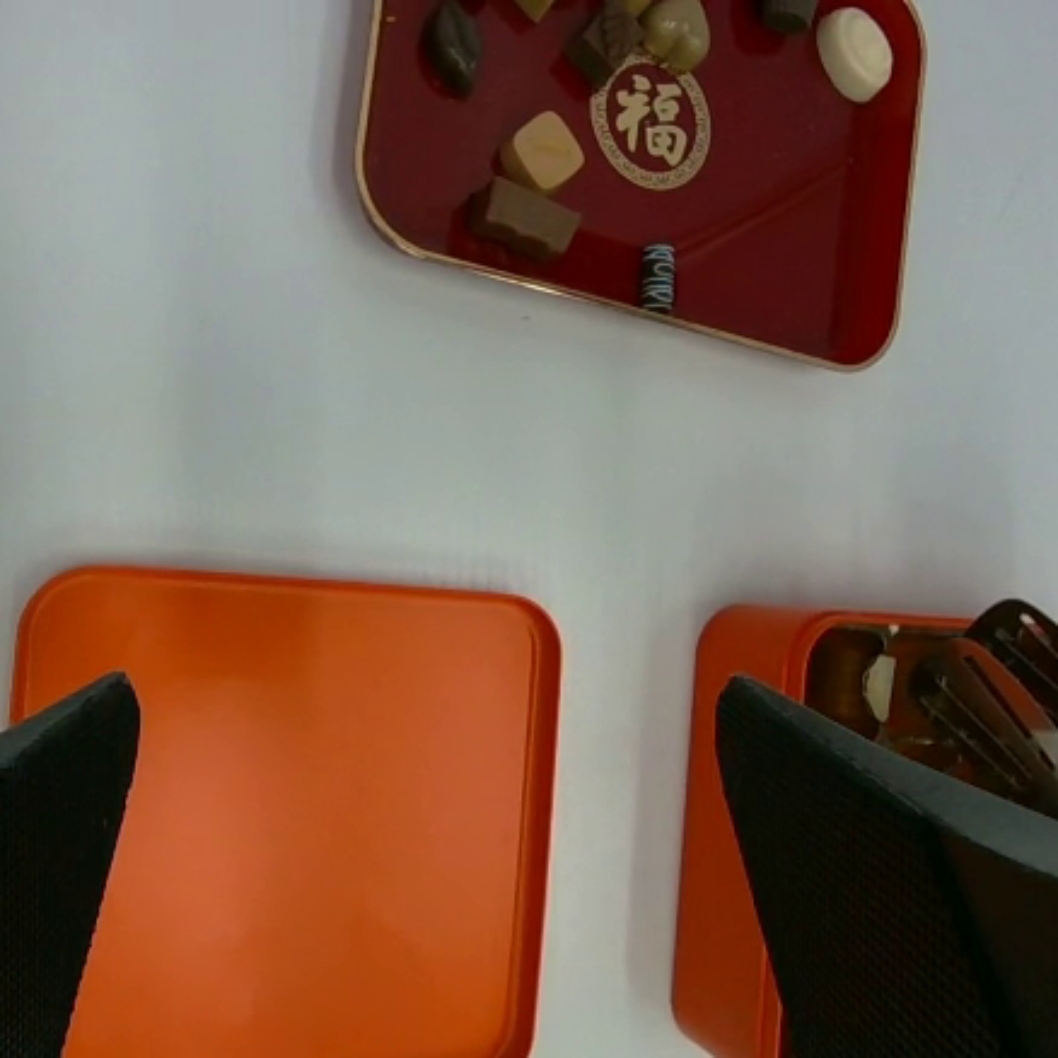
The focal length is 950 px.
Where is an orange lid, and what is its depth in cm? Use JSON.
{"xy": [317, 948], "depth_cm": 32.7}
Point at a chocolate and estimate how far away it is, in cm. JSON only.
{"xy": [510, 216], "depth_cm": 32.8}
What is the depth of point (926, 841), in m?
0.087
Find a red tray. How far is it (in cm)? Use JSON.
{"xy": [786, 228], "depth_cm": 39.6}
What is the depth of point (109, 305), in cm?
29.9
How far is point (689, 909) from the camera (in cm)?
37.6
